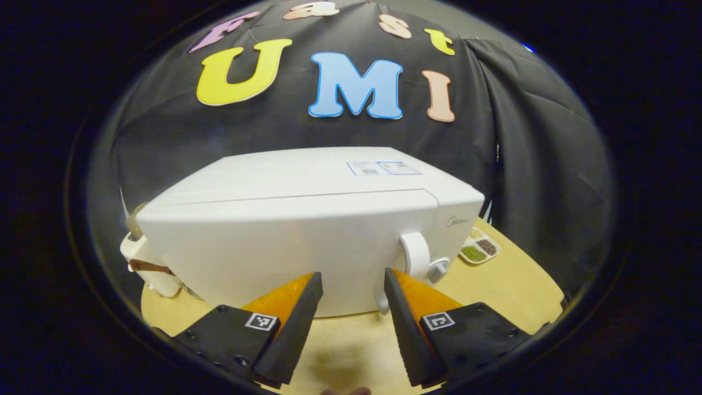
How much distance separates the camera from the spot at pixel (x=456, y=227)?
17.0 cm.
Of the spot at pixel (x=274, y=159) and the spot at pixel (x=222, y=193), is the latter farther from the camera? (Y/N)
N.
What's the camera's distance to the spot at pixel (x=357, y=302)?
21.4 cm.
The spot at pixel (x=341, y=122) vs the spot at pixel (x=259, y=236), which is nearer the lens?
The spot at pixel (x=259, y=236).
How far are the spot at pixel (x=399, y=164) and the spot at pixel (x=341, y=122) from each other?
40.1 cm.
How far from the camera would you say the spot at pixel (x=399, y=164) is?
25.5 cm.
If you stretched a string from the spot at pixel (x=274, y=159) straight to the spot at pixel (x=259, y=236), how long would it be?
19.2 cm.
